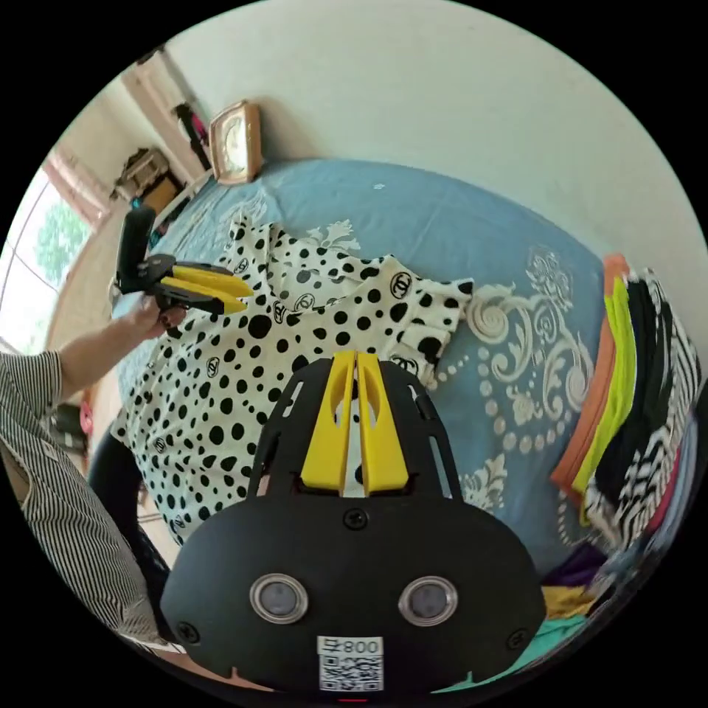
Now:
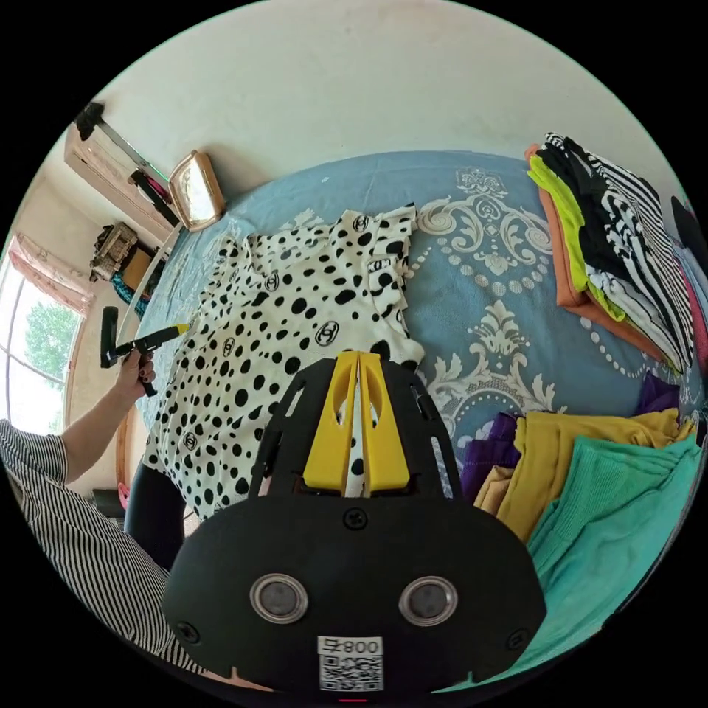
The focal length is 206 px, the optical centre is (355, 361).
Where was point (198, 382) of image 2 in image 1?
[176, 385]
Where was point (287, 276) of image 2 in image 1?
[296, 317]
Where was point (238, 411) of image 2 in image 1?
[211, 448]
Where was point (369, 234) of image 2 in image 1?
[405, 307]
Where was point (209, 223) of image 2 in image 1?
[239, 181]
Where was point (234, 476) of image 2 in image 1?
[198, 500]
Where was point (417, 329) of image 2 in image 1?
hidden
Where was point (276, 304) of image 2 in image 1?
[278, 349]
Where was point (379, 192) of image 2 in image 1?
[437, 239]
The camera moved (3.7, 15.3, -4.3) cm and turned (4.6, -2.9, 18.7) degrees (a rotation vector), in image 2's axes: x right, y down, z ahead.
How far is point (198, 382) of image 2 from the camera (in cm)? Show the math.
Match in image 1: (176, 385)
Lens distortion: too large to triangulate
Estimated depth ≈ 40.2 cm
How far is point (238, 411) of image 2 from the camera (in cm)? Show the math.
Match in image 1: (211, 448)
Lens distortion: too large to triangulate
Estimated depth ≈ 32.9 cm
